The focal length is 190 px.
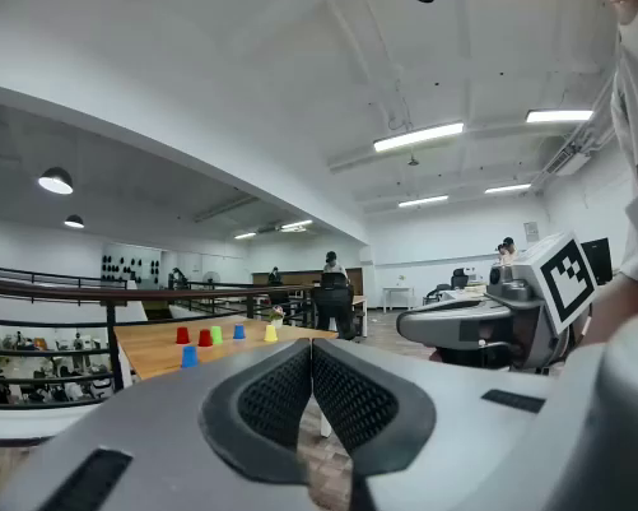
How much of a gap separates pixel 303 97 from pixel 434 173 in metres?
3.645

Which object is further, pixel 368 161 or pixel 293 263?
pixel 293 263

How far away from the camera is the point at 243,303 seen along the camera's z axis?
473.2 centimetres

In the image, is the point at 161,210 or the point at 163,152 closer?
the point at 163,152

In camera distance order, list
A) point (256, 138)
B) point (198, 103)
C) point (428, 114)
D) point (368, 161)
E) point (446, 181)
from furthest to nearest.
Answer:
1. point (446, 181)
2. point (368, 161)
3. point (428, 114)
4. point (256, 138)
5. point (198, 103)

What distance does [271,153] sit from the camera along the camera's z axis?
7.745 ft

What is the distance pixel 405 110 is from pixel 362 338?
12.904 ft

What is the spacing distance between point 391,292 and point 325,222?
134.43 inches

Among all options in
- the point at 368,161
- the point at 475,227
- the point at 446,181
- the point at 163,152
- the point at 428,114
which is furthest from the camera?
the point at 475,227

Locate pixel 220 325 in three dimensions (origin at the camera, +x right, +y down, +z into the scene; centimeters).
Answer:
(-68.1, 49.8, 122.0)

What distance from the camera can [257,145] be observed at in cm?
213.5

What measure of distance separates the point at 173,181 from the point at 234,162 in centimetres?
343.7

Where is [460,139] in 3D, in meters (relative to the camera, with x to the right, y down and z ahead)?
(2.741, -2.187, 2.875)

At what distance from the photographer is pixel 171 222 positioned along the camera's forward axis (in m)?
5.049

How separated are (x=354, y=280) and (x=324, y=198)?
3182 millimetres

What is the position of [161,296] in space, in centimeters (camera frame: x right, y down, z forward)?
(-114.7, 31.1, 115.0)

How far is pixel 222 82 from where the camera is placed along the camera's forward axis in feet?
5.247

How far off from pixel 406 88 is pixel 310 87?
4.531 feet

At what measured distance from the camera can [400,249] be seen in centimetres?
559.1

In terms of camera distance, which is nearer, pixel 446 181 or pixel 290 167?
pixel 290 167

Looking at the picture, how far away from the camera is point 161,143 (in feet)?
3.603

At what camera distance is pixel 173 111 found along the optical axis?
1172mm

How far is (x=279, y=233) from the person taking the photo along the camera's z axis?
264.37 inches
